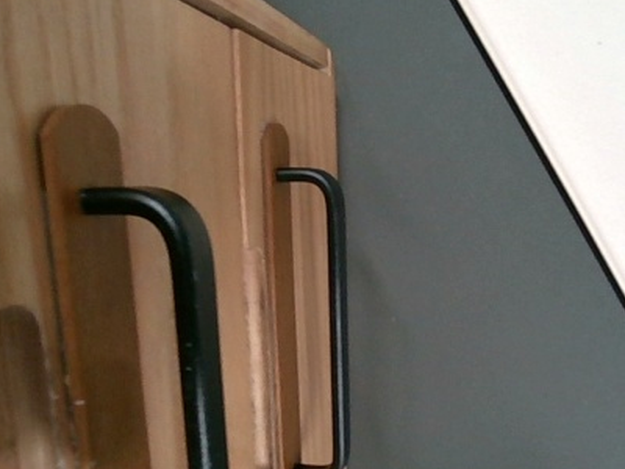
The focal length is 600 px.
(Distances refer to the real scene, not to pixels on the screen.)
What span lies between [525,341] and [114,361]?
311mm

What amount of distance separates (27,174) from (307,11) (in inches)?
12.32

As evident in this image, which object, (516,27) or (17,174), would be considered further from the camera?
(516,27)

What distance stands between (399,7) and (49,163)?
30.9cm

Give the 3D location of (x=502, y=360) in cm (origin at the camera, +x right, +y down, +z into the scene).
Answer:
(13.4, 8.9, 41.0)

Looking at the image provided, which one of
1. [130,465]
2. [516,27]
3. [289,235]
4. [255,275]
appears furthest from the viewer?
[516,27]

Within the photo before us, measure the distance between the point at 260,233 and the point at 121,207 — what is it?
0.434 ft

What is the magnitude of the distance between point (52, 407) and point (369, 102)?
0.314 metres

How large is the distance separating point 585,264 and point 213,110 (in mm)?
269

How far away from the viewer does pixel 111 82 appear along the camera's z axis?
0.604 ft

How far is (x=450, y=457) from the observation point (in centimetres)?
43.0

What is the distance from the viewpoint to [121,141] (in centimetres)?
18.7

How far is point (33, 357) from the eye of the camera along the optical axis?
5.95 inches

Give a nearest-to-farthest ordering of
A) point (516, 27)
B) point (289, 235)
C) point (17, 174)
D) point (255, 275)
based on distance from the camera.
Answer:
point (17, 174)
point (255, 275)
point (289, 235)
point (516, 27)

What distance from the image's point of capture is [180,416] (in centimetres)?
20.8

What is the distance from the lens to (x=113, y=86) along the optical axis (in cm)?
18.5

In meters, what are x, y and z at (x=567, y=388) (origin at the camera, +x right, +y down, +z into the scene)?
(0.177, 0.107, 0.399)

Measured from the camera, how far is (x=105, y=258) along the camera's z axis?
6.74 inches

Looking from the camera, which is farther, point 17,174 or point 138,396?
point 138,396

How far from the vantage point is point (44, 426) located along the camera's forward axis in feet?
0.503

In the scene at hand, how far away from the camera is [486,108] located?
0.395m

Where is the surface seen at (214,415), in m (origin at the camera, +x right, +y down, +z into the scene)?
(-0.027, 0.050, 0.165)

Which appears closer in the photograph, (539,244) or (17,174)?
(17,174)
